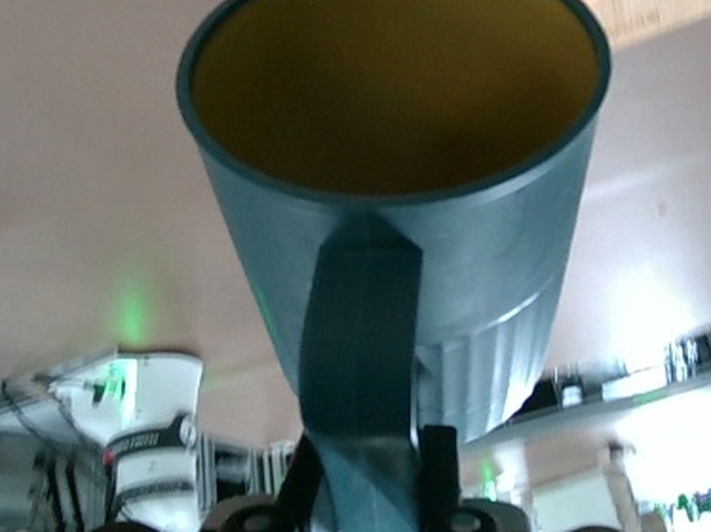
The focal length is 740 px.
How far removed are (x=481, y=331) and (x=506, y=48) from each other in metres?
0.069

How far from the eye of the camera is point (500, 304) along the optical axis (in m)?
0.149

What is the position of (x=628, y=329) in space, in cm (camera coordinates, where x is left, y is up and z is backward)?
(-54.1, -12.7, -142.9)

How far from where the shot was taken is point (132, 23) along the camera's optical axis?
56.2 centimetres

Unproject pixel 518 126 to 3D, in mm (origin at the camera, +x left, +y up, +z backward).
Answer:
(-41, 35, -180)

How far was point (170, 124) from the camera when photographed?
26.58 inches

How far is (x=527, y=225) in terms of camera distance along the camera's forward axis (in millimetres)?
133

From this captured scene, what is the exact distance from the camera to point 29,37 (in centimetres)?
56.1

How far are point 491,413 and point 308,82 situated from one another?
0.316 ft

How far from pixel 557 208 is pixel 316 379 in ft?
0.184

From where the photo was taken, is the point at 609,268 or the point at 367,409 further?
the point at 609,268

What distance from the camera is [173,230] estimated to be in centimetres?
84.0

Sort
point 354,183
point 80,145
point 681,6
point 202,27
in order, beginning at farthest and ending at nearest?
1. point 80,145
2. point 681,6
3. point 354,183
4. point 202,27

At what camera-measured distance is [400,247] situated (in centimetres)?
12.7

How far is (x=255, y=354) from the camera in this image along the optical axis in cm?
122.0

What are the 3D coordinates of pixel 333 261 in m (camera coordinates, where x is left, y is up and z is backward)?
(0.003, 0.001, -0.126)

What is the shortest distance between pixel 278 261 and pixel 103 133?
58.7 cm

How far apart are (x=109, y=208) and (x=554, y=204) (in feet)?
2.334

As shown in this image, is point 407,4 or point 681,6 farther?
point 681,6

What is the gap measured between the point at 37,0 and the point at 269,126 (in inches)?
17.08

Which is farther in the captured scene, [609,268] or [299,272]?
[609,268]

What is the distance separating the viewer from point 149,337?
3.595 ft

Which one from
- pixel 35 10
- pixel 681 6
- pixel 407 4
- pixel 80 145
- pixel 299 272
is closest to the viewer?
pixel 299 272
